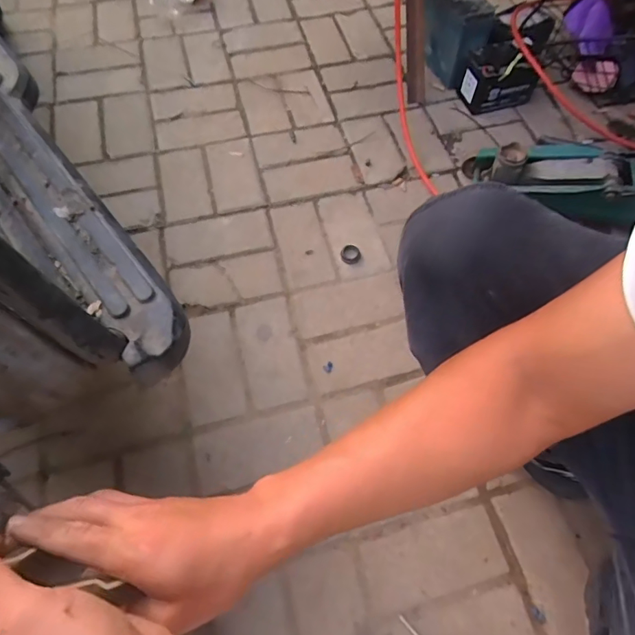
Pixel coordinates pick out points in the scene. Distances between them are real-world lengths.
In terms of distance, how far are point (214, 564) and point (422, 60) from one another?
1.066 m

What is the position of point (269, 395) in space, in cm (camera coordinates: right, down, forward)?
(-7.6, 12.4, 75.5)

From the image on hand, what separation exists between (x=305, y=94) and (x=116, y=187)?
18.23 inches

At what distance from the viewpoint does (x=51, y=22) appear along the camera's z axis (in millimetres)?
1182

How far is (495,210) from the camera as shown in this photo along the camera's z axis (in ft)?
1.201

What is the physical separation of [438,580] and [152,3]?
4.413ft

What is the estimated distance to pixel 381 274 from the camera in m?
0.838

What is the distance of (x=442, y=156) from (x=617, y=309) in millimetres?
785

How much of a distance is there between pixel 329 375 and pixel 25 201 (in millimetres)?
481

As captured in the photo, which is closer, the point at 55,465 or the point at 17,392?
the point at 17,392

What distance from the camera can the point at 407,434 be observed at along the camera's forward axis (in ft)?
1.061

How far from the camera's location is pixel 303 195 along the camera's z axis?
0.931 meters

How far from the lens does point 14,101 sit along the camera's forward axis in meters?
0.666

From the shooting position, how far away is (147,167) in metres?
0.940

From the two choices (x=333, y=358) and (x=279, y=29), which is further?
(x=279, y=29)

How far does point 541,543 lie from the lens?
641mm

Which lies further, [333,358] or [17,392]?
[333,358]

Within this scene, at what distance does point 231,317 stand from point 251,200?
0.822 ft

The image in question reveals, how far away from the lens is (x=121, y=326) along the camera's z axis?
0.489 m

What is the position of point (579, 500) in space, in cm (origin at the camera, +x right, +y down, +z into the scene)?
(37.0, 25.8, 65.5)

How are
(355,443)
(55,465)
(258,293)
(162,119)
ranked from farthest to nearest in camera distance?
(162,119), (258,293), (55,465), (355,443)

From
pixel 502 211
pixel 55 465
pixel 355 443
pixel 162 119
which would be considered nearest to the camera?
pixel 355 443

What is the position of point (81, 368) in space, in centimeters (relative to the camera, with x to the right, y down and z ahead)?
(-20.7, 4.5, 42.0)
